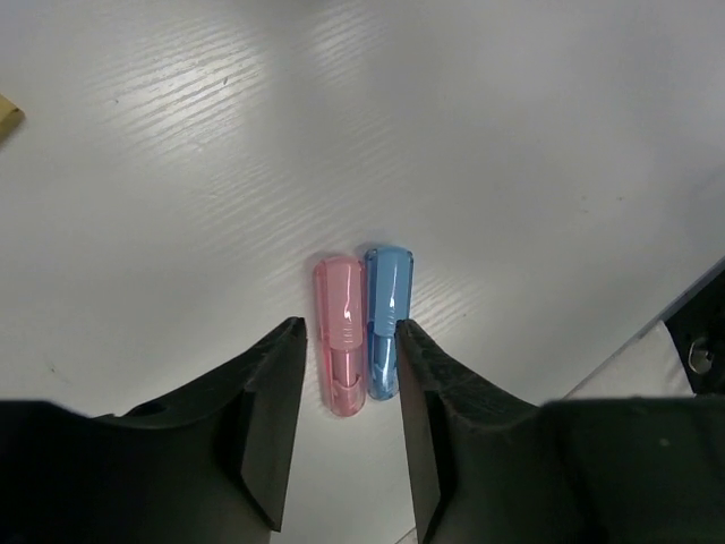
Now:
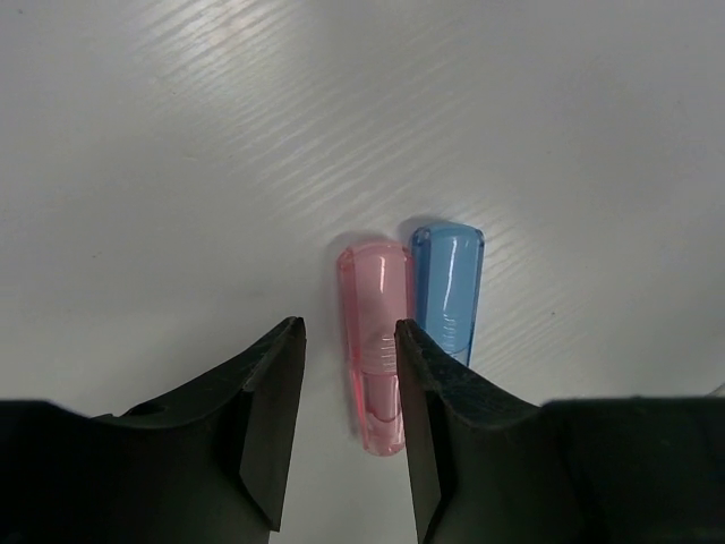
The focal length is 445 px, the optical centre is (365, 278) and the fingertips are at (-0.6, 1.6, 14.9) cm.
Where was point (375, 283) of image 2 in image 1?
[341, 284]
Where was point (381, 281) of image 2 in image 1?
[345, 283]
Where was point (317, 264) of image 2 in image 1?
[298, 272]
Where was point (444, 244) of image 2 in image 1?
[386, 260]
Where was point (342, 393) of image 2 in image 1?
[315, 366]
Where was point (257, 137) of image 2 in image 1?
[261, 185]
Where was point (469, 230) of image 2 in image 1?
[403, 251]
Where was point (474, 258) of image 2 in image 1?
[407, 271]
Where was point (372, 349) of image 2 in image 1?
[338, 331]
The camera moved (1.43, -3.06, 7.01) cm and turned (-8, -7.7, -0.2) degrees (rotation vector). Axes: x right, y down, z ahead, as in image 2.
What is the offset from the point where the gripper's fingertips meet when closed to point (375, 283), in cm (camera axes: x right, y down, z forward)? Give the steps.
In image 1: (341, 284)
Lens distortion: small
Without the rotation = (341, 284) rotated by (8, 7.7, 0.2) degrees = (401, 221)
Shift in y = 221 − 283 = -62 px
Pixels from centre = 221 − 278 = -57 px
Depth = (focal length × move down − pixels from centre × move ahead) ÷ shift = (445 × (-3.06) − (-57) × 7.01) ÷ (-62) = (-1361.7 − (-399.57)) ÷ (-62) = -962.13 ÷ (-62) = 15.5 cm
Right of the camera = (x − centre x) × depth ÷ focal length = (375 − 365) × 15.5 ÷ 445 = 0.3 cm
Down from the camera = (y − centre y) × depth ÷ focal length = (283 − 278) × 15.5 ÷ 445 = 0.2 cm
Offset = (right, down, depth) − fingertips = (0.3, 0.2, 15.5) − (-0.6, 1.6, 14.9) = (0.9, -1.4, 0.6) cm
Would the fingertips close on that exact spot? maybe
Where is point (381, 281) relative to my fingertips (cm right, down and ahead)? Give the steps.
In image 1: (345, 283)
Lens distortion: small
Without the rotation = (345, 283) rotated by (8, 7.7, 0.2) degrees = (405, 220)
Shift in y = 220 − 281 = -61 px
Pixels from centre = 220 − 278 = -58 px
Depth = (focal length × move down − pixels from centre × move ahead) ÷ shift = (445 × (-3.06) − (-58) × 7.01) ÷ (-61) = (-1361.7 − (-406.58)) ÷ (-61) = -955.12 ÷ (-61) = 15.7 cm
Right of the camera = (x − centre x) × depth ÷ focal length = (381 − 365) × 15.7 ÷ 445 = 0.6 cm
Down from the camera = (y − centre y) × depth ÷ focal length = (281 − 278) × 15.7 ÷ 445 = 0.1 cm
Offset = (right, down, depth) − fingertips = (0.6, 0.1, 15.7) − (-0.6, 1.6, 14.9) = (1.2, -1.5, 0.8) cm
Would the fingertips close on that exact spot? no
